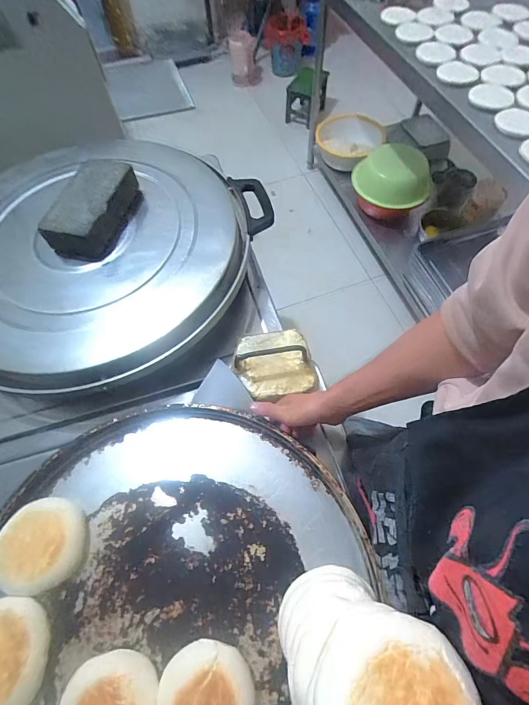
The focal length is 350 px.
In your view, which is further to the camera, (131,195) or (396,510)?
(131,195)

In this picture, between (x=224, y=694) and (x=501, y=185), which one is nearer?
(x=224, y=694)

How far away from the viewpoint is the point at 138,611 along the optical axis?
0.468 meters

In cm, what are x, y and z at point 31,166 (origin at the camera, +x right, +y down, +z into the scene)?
(-52.2, -41.6, 77.6)

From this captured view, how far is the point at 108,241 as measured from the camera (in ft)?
2.139

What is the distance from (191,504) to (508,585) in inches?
16.82

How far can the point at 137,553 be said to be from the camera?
0.500 metres

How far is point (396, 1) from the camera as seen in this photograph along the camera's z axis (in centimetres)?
117.8

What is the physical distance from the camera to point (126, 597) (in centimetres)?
47.7

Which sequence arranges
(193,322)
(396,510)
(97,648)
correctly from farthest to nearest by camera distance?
(193,322)
(97,648)
(396,510)

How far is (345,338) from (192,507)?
1.476m

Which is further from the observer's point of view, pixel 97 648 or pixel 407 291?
pixel 407 291

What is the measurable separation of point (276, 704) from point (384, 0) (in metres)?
1.875

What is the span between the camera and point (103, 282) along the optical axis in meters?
0.645

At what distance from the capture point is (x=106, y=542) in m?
0.508

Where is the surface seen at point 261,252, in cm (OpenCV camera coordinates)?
(-1.7, -56.4, 195.5)

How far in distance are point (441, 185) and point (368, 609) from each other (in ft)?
5.874

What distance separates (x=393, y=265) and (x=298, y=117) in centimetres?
165.8

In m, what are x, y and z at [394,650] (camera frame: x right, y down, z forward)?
(0.097, 0.223, 0.259)

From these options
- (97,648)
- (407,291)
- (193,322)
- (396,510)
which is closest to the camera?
(396,510)

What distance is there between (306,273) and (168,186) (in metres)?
1.297

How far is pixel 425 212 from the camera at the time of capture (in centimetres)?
162.9

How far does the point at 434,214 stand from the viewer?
1.626m
